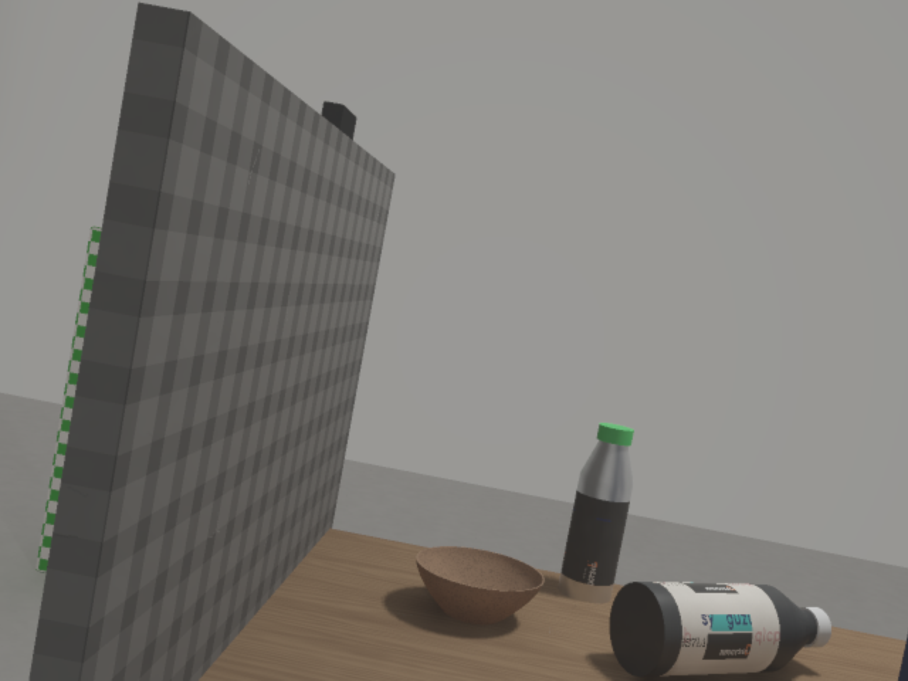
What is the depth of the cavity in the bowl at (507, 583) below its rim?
2.7 cm
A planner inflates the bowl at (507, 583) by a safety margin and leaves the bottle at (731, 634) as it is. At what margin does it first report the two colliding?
5.4 cm
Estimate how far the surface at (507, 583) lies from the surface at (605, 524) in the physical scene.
10.1 cm
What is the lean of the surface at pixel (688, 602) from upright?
56 degrees
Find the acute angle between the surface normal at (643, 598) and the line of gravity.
90 degrees
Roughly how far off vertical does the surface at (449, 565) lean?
34 degrees
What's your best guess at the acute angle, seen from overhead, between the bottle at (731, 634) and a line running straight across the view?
25 degrees
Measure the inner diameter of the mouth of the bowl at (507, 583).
9.6 cm
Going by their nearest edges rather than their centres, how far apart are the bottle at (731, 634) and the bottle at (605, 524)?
9.7 cm
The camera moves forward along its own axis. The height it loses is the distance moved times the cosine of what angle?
86 degrees
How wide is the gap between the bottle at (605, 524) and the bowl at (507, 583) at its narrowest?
6.7 cm
